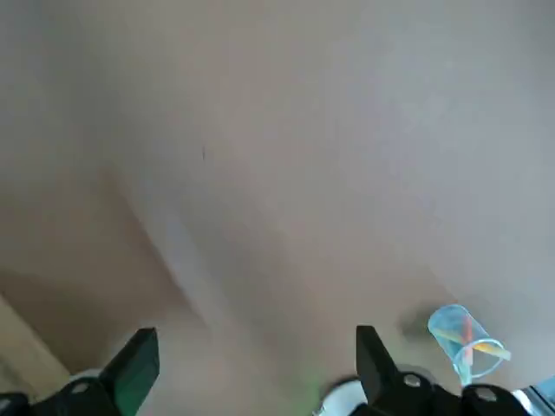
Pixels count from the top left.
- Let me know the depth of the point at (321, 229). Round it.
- 55 cm
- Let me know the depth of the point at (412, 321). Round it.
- 65 cm
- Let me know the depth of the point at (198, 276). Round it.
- 56 cm
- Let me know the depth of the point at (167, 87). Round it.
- 44 cm
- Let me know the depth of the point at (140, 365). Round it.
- 12 cm
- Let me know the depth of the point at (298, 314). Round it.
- 61 cm
